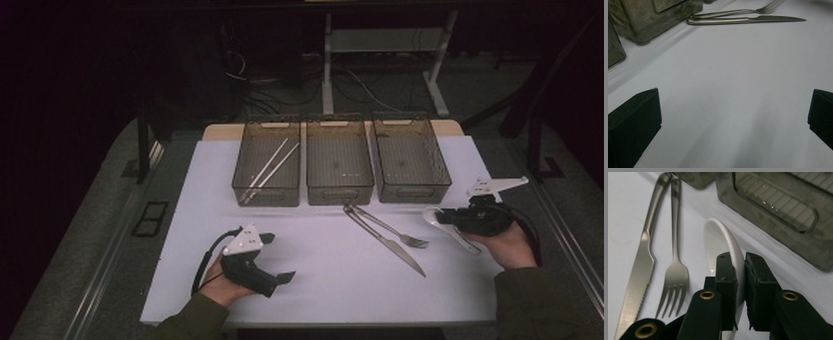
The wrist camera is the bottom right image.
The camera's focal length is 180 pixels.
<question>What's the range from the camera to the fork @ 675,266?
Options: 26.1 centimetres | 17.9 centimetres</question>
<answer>17.9 centimetres</answer>
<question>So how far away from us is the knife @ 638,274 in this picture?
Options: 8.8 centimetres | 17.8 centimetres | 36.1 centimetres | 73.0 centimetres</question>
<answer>17.8 centimetres</answer>
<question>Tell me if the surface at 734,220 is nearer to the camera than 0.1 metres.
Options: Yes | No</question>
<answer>No</answer>
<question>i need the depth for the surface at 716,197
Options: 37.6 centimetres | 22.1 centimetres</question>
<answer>22.1 centimetres</answer>
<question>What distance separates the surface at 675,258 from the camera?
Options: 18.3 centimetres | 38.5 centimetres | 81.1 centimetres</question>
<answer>18.3 centimetres</answer>
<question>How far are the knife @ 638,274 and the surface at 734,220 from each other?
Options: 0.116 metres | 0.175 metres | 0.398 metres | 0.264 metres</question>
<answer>0.116 metres</answer>
